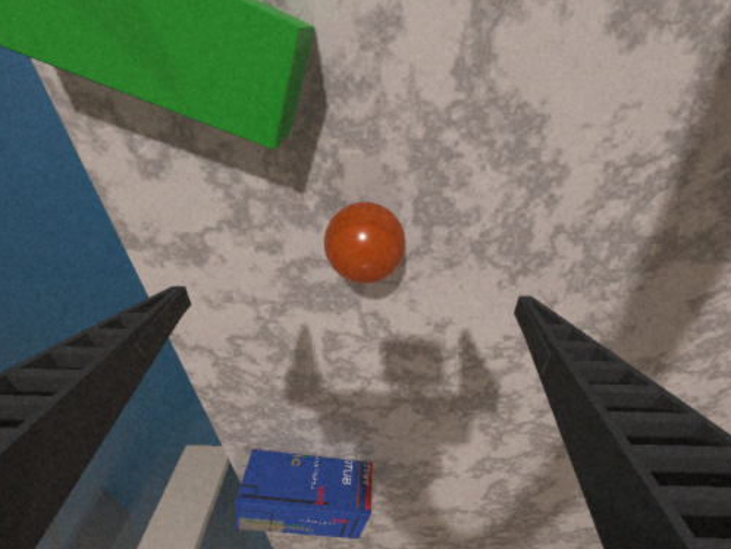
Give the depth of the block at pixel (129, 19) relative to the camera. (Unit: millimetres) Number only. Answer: 129
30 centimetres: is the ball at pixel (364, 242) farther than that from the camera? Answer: No.
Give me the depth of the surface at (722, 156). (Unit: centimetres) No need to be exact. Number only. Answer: 17
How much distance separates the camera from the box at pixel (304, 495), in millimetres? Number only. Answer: 347
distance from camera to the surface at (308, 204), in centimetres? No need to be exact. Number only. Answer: 20
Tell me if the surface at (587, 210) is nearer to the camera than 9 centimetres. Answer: No.
